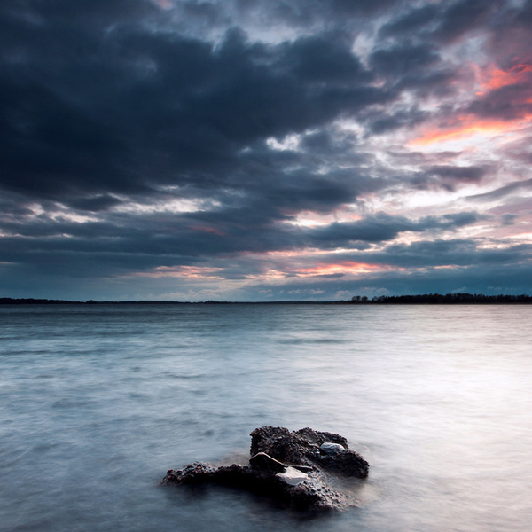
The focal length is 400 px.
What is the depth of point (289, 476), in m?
3.73
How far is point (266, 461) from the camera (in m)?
4.04
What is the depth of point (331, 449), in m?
4.40
